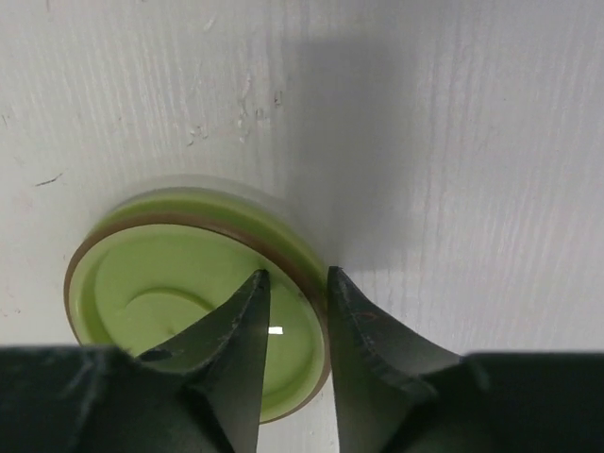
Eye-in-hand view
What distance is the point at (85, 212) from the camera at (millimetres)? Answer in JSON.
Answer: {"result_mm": 159}
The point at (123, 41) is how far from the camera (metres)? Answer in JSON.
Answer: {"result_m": 0.125}
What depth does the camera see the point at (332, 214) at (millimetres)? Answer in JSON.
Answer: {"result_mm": 143}
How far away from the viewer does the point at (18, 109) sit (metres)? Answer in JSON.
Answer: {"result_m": 0.142}
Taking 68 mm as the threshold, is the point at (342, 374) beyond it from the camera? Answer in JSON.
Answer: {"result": true}
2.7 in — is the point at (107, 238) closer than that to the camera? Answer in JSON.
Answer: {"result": false}
